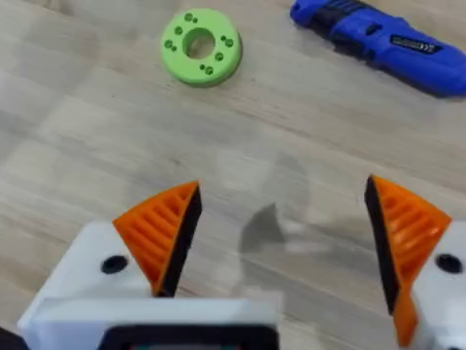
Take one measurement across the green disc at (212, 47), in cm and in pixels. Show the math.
True size ≈ 9.1 cm
Edge pixels: (161, 47), (241, 47)
Size in the image = 241 - 161 = 80 px
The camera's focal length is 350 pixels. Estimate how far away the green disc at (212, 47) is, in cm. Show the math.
Distance from the camera = focal length · true size / size in the image = 350 · 9.1 / 80 = 39.8 cm
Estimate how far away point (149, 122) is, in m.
0.41
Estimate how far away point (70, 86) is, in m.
0.43
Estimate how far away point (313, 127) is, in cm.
39.6
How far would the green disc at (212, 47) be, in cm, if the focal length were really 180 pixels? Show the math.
Distance from the camera = focal length · true size / size in the image = 180 · 9.1 / 80 = 20.5 cm
